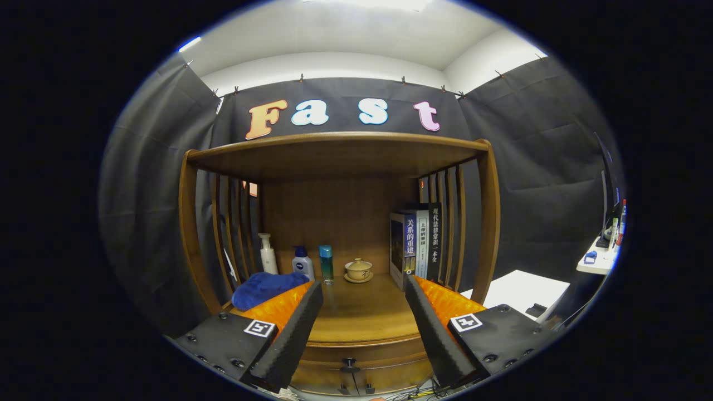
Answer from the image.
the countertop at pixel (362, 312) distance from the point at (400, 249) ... 8.4 inches
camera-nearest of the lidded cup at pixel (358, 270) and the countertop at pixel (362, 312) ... the countertop
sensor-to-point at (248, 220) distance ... 17.7 inches
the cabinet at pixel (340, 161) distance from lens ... 13.9 inches
